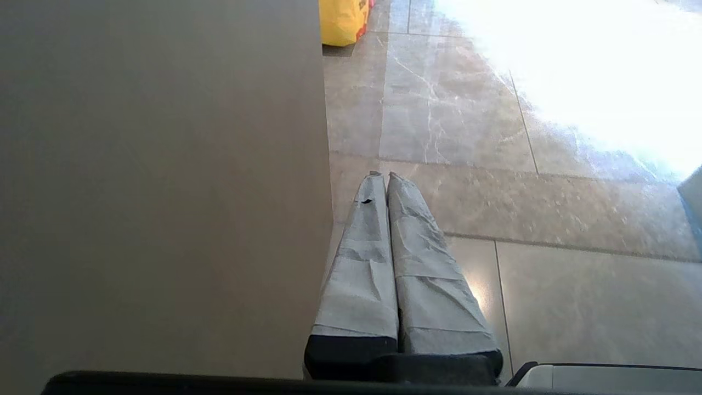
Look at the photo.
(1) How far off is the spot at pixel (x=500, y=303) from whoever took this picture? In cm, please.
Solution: around 78.9 cm
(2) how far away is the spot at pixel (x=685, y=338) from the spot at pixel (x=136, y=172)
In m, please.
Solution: around 1.028 m
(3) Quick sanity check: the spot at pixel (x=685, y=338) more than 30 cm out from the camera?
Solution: yes
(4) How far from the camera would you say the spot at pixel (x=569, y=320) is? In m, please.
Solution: around 0.763 m
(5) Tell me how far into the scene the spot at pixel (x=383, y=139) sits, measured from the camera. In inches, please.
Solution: around 44.9 in
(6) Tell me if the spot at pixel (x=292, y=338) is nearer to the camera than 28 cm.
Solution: no
